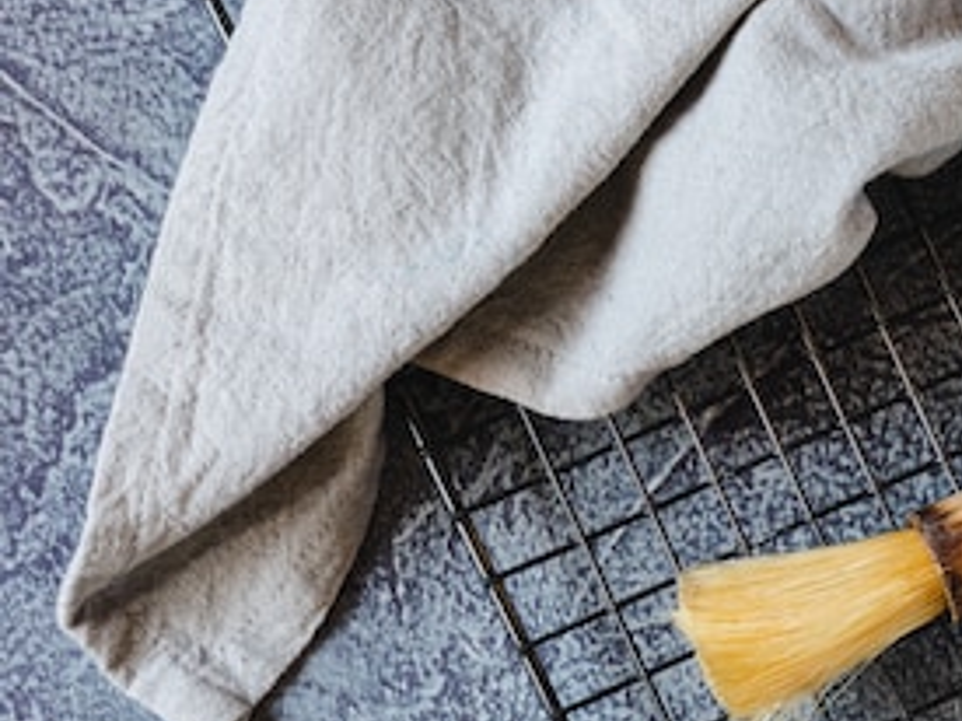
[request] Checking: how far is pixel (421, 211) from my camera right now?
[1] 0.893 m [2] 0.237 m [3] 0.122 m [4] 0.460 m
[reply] [1] 0.893 m
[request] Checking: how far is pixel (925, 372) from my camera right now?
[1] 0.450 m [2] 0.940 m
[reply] [2] 0.940 m
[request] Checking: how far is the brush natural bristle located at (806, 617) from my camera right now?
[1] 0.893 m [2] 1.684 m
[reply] [1] 0.893 m
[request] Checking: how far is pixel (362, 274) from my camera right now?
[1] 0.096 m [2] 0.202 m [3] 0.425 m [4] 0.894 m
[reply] [4] 0.894 m
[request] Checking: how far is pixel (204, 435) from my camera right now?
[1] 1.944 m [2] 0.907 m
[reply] [2] 0.907 m
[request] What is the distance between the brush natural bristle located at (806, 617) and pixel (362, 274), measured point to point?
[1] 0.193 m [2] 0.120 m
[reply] [2] 0.120 m
